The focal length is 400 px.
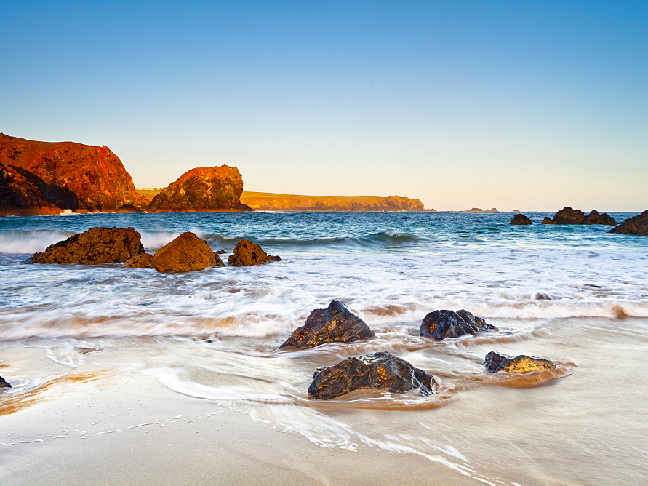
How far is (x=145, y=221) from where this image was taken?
115 feet

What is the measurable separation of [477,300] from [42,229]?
1953 cm

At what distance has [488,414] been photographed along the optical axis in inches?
81.5

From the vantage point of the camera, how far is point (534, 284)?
21.0 ft

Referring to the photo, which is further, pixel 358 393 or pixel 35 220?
pixel 35 220

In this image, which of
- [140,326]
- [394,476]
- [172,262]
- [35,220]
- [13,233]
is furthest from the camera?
[35,220]

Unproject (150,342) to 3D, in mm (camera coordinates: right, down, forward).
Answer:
(-1562, 897, 3639)

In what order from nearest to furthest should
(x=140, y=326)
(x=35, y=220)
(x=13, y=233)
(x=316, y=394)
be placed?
1. (x=316, y=394)
2. (x=140, y=326)
3. (x=13, y=233)
4. (x=35, y=220)

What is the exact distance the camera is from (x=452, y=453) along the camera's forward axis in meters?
1.63

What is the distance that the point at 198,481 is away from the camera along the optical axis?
1396 mm

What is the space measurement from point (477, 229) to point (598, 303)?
83.8ft

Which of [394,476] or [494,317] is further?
[494,317]

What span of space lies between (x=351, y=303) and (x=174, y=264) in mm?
4659

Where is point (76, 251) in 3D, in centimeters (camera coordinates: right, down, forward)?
(-574, 20, 940)

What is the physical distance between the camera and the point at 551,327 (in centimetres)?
410

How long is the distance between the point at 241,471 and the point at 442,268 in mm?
7997

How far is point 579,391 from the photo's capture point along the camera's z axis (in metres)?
2.38

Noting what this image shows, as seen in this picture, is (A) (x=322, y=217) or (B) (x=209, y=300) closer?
(B) (x=209, y=300)

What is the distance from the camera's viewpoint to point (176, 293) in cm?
600

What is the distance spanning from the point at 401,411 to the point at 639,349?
2.54 m

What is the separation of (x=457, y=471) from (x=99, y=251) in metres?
9.87

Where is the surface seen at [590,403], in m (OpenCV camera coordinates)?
(1.49, 0.90, 2.20)

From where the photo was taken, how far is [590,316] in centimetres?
451
